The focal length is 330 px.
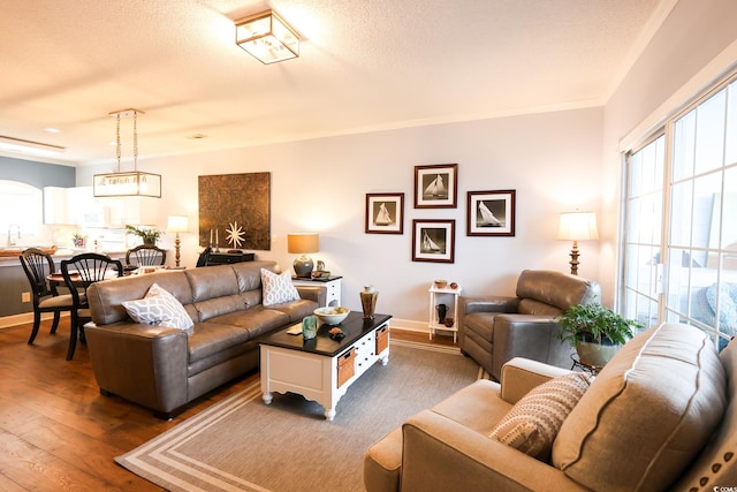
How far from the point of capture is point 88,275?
3549 mm

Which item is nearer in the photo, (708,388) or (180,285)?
(708,388)

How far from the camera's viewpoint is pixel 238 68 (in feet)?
9.45

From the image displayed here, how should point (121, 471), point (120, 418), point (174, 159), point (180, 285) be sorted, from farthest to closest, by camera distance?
point (174, 159)
point (180, 285)
point (120, 418)
point (121, 471)

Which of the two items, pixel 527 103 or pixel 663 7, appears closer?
pixel 663 7

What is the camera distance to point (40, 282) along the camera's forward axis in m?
3.77

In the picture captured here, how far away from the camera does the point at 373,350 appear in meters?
2.95

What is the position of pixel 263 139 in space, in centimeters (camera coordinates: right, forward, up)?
(-163, 519, 164)

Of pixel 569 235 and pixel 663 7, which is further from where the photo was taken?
pixel 569 235

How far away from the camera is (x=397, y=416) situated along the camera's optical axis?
7.72ft

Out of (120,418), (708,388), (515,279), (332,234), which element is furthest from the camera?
(332,234)

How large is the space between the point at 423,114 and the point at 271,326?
9.73 feet

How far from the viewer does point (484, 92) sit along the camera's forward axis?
3.38 meters

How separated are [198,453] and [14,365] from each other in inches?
102

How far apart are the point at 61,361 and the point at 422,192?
419cm

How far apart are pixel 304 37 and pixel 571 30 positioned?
73.6 inches

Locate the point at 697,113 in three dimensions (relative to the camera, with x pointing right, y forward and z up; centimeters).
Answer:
(178, 181, 72)

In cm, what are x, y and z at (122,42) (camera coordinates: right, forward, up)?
(-180, 246, 149)

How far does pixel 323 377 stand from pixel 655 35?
319 centimetres

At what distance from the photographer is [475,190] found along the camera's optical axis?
404cm

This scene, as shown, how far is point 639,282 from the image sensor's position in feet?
8.71

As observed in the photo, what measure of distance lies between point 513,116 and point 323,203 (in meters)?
2.67

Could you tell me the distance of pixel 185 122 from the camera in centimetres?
435
